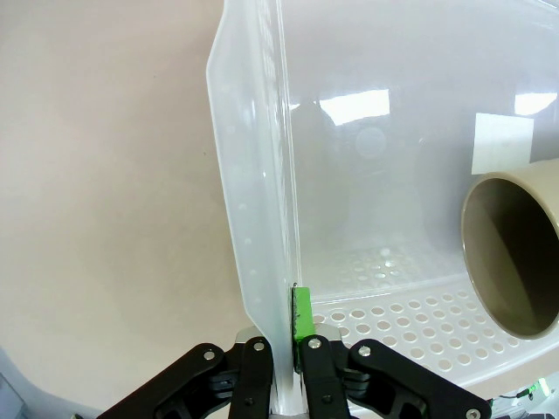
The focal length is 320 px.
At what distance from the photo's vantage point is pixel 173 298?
253mm

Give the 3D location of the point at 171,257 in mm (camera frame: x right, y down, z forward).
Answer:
(-79, 32, 238)

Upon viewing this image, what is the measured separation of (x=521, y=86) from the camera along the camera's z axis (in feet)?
0.61

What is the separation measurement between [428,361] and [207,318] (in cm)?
18.1

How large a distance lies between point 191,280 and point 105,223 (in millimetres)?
83

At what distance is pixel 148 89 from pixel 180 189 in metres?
0.07

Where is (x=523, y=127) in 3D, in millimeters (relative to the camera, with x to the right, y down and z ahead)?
(212, -76, 200)

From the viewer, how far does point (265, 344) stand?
10.5 centimetres

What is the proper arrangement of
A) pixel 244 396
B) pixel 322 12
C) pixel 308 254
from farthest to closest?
pixel 308 254
pixel 322 12
pixel 244 396

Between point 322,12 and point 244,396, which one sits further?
point 322,12

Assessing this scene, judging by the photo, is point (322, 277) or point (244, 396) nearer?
point (244, 396)

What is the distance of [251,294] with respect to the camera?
0.326 ft

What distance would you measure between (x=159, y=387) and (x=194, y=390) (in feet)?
0.04

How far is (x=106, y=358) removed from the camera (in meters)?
0.29

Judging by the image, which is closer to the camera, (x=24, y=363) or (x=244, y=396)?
(x=244, y=396)

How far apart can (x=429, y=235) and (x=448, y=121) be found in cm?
9.4

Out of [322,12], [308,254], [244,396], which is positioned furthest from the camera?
[308,254]

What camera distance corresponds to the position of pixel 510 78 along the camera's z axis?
18.4cm

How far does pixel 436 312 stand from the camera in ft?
0.71

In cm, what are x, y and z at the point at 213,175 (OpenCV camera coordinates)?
(-4.1, -2.8, 21.6)

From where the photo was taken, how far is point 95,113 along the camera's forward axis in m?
0.19

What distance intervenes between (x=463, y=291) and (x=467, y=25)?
20.9 centimetres

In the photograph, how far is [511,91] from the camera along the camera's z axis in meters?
0.19
